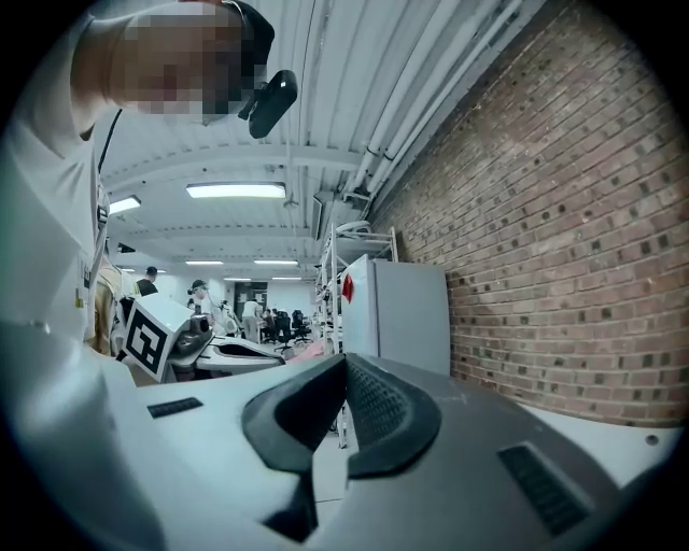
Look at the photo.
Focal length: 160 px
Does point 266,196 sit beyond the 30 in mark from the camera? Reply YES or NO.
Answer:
YES
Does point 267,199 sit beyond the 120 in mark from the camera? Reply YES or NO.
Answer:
NO
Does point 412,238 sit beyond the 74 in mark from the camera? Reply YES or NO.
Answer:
NO
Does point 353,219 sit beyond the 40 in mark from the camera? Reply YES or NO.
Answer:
YES
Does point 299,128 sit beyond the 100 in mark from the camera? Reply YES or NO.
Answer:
NO
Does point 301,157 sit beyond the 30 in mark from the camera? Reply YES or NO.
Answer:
YES
